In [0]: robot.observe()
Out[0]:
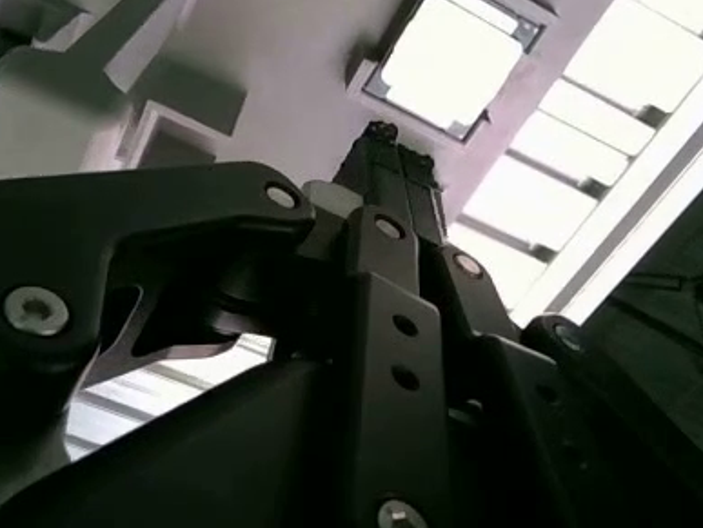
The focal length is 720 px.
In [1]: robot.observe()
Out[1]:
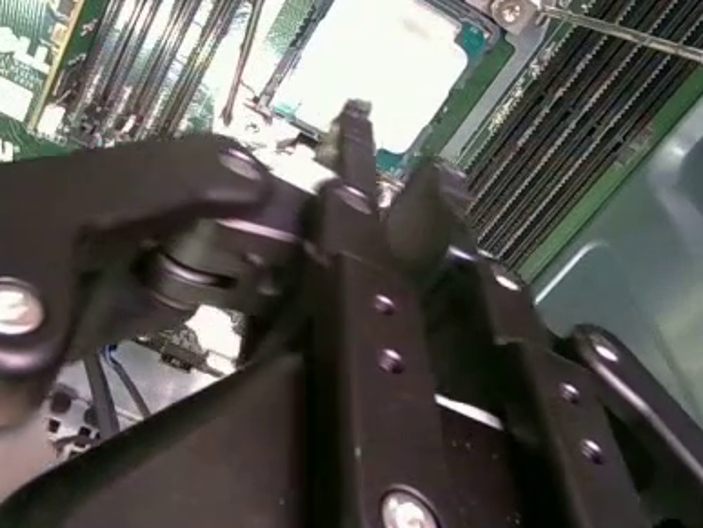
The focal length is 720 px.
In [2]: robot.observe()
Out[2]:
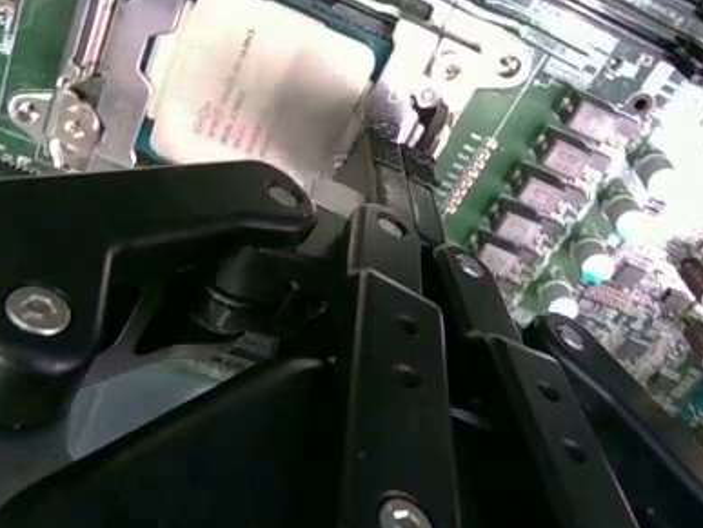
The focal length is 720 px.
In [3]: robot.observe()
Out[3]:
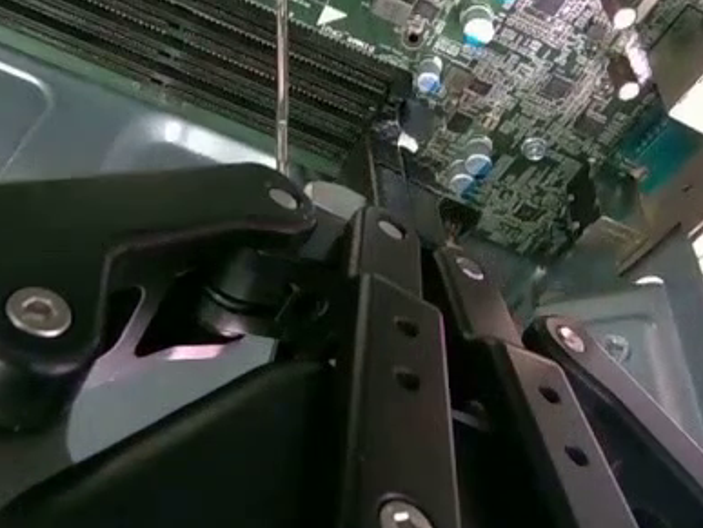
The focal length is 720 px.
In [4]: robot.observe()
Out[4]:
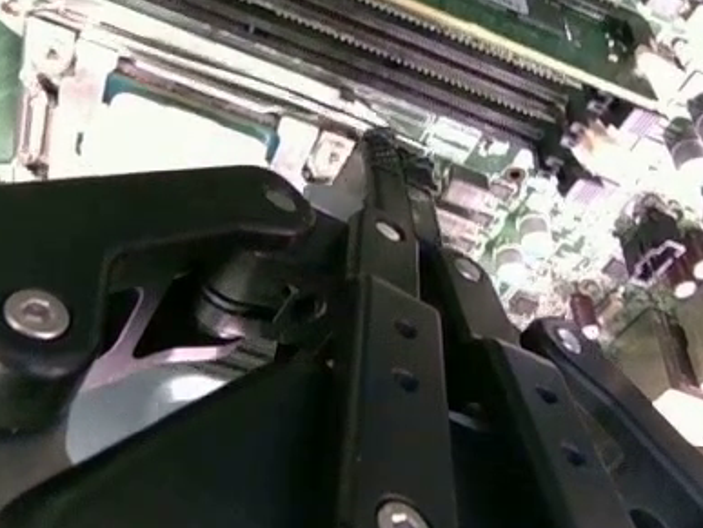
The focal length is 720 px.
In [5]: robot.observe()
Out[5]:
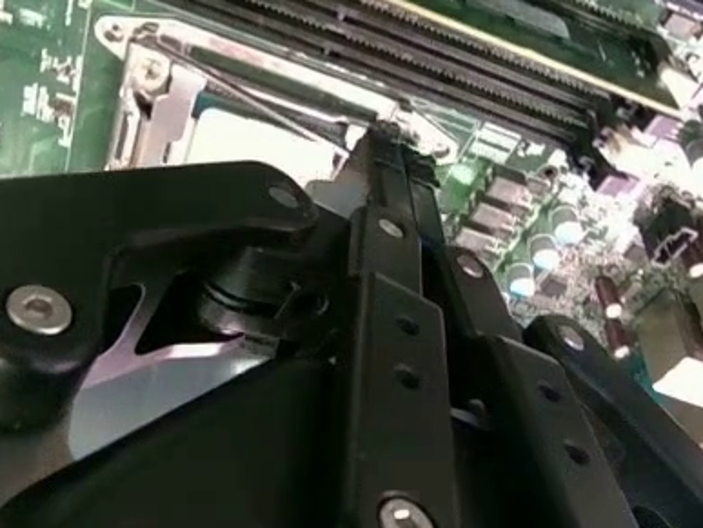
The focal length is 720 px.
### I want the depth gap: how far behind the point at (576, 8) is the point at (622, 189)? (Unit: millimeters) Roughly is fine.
39 millimeters.

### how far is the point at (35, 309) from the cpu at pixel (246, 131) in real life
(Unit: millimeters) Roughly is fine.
129 millimeters.

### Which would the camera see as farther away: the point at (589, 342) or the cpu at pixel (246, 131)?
The cpu at pixel (246, 131).

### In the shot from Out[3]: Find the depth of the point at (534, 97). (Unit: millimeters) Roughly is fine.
207 millimeters.

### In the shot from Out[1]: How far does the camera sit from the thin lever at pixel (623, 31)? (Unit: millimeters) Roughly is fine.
203 millimeters.

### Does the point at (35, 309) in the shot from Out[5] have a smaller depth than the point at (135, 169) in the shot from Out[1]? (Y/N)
Y.

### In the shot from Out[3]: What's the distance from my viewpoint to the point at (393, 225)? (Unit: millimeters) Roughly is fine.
122 millimeters.

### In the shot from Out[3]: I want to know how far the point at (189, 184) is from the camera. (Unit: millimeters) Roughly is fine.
102 millimeters.

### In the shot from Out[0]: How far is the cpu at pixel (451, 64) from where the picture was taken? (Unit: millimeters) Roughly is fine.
269 millimeters.

